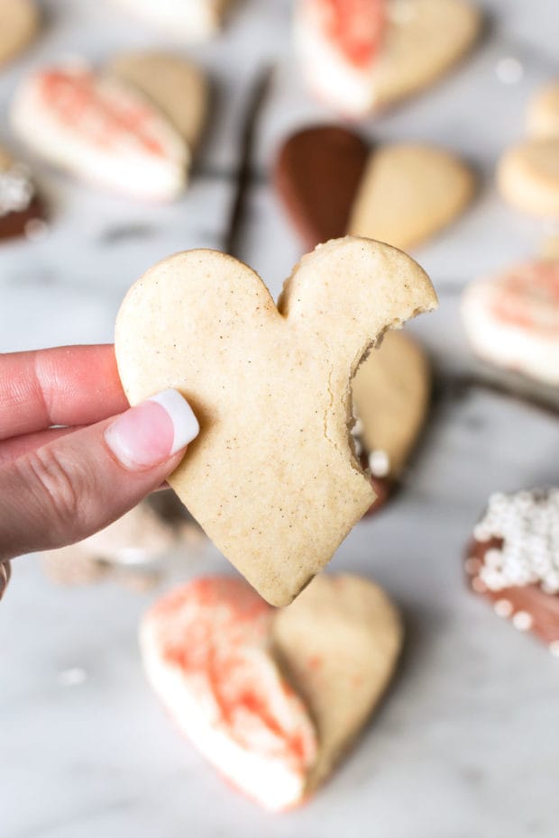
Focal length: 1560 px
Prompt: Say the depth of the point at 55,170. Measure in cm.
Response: approximately 50.9 cm

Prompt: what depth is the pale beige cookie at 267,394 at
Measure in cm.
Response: approximately 31.5 cm

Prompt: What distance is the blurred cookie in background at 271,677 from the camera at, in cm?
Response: approximately 37.4 cm

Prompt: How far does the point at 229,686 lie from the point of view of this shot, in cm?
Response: approximately 37.4 cm

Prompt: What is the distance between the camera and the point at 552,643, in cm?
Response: approximately 40.3 cm

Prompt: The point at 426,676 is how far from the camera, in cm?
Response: approximately 40.2 cm

